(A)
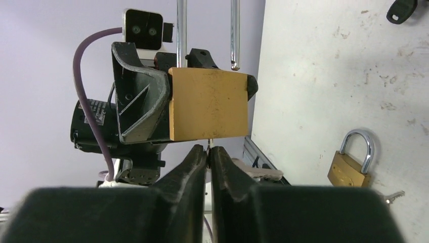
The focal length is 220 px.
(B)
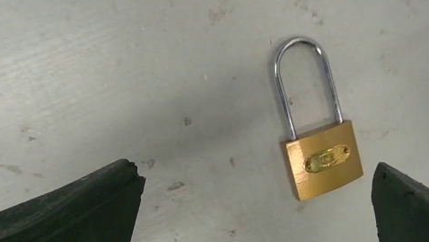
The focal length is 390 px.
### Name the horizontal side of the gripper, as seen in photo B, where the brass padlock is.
right

